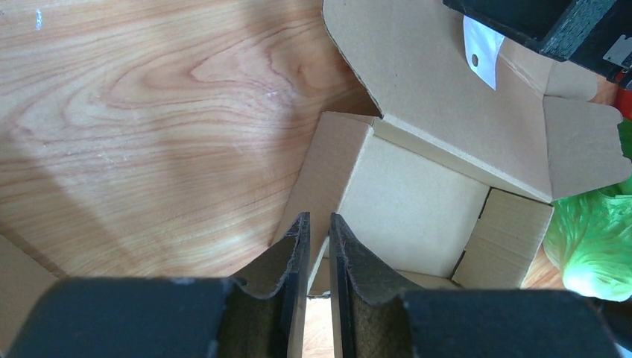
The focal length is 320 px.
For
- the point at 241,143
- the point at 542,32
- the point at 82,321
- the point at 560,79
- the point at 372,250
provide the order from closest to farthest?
the point at 82,321, the point at 542,32, the point at 241,143, the point at 372,250, the point at 560,79

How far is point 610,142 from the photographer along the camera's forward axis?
0.216 meters

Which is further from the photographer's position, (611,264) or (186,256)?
(611,264)

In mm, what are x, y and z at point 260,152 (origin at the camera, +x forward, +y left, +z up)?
(180, 34, 16)

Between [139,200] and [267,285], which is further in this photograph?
[139,200]

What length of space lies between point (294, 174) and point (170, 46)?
3.58 inches

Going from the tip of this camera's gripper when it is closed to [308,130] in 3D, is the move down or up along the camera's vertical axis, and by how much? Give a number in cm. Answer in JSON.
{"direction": "up", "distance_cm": 4.8}

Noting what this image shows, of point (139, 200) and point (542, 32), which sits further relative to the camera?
point (139, 200)

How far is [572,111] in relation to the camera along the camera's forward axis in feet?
0.793

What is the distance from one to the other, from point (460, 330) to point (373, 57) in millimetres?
134

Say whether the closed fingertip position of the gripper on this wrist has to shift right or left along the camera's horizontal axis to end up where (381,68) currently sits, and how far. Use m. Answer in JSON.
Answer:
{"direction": "right", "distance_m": 0.029}

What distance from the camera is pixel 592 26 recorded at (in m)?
0.121

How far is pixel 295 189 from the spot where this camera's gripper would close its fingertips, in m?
0.046

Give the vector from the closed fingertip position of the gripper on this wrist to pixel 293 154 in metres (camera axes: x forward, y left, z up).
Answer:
(0.039, 0.015, 0.034)

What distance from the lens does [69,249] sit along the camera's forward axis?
0.499 ft

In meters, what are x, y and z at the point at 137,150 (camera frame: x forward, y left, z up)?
(0.153, 0.088, 0.015)

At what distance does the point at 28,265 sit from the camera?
138 mm

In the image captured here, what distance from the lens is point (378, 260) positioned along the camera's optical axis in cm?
9.4

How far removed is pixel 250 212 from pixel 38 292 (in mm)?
97

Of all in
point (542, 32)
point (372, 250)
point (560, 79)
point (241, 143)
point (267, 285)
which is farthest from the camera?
point (560, 79)

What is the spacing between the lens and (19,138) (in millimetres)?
133

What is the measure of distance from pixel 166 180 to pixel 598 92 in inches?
15.06

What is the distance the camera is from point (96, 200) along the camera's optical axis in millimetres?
151

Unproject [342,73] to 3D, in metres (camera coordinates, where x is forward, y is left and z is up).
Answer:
(0.187, -0.012, 0.063)

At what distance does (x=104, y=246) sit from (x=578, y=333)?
185 mm

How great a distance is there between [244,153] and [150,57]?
62 millimetres

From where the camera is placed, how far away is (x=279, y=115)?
0.585 ft
